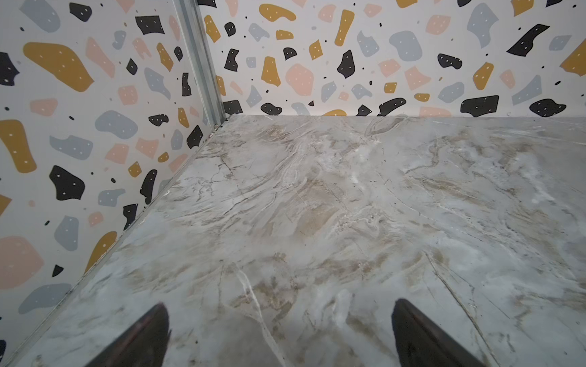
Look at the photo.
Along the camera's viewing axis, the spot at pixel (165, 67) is 0.387 m out.
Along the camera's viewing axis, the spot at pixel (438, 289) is 0.195 m out.
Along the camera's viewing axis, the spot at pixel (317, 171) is 0.328 m out.
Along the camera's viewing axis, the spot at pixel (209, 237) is 0.249 m out.
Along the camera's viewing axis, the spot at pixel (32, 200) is 0.222 m out.
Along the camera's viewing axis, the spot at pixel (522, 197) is 0.268 m out.
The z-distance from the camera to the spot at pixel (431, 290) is 0.196 m.
